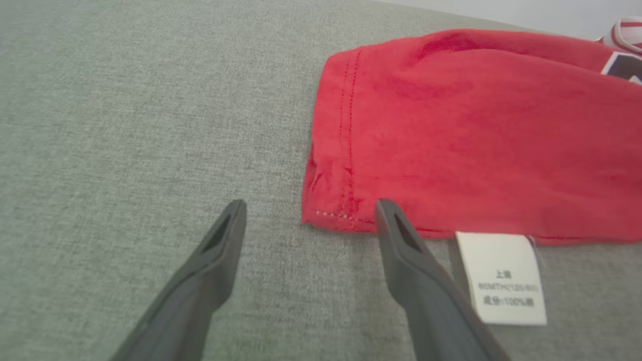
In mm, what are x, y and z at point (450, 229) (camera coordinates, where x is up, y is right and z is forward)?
(-18, 49, 121)

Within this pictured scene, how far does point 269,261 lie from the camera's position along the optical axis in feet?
0.354

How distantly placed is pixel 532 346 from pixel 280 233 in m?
0.094

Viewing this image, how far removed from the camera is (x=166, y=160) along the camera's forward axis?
0.129 meters

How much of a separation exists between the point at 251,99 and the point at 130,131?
58mm

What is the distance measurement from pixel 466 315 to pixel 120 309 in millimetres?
96

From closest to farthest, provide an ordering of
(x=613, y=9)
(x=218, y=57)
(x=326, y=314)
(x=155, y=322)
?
(x=155, y=322)
(x=326, y=314)
(x=218, y=57)
(x=613, y=9)

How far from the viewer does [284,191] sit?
0.127 m

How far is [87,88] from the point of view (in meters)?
0.152

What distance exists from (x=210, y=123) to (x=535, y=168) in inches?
5.87

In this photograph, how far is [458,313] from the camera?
0.212 ft

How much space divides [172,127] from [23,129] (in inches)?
2.51

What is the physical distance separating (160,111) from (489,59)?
0.163 meters

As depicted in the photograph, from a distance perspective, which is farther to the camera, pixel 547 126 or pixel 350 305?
pixel 547 126

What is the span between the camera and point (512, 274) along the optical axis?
10.9 centimetres

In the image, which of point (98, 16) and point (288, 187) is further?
point (98, 16)

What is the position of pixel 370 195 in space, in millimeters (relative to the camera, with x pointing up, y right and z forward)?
(-6, 19, 122)

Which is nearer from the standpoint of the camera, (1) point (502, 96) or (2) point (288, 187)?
(2) point (288, 187)

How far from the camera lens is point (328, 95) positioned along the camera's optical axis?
0.160m

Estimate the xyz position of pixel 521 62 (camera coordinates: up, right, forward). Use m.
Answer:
(0.059, 0.099, 0.162)

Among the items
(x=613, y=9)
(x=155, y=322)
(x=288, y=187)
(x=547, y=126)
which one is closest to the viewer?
(x=155, y=322)

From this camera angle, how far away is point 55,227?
10.4cm

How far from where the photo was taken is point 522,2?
50.6 cm
